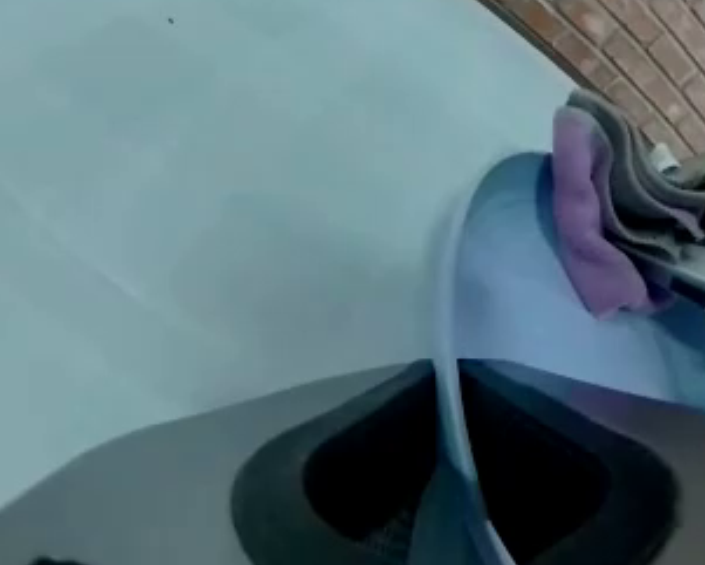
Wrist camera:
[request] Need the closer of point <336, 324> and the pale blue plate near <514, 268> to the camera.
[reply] Point <336, 324>
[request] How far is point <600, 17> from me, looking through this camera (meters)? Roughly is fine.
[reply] 0.38 m
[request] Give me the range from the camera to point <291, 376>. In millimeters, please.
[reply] 112 mm
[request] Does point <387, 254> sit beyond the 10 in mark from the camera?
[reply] No
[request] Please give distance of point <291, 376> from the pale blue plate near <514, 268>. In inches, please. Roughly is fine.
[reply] 4 in
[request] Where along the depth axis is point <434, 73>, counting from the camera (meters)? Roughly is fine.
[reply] 0.22 m
